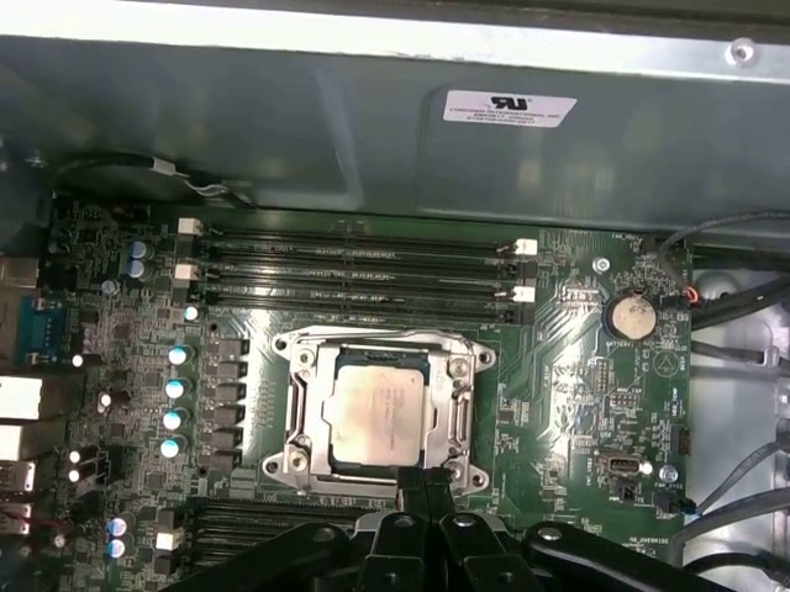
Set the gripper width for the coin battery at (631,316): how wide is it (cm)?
2.3 centimeters
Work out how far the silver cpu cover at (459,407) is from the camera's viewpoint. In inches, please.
8.6 inches
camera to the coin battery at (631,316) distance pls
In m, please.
0.221 meters
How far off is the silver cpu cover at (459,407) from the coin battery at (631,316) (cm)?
8.8 centimeters
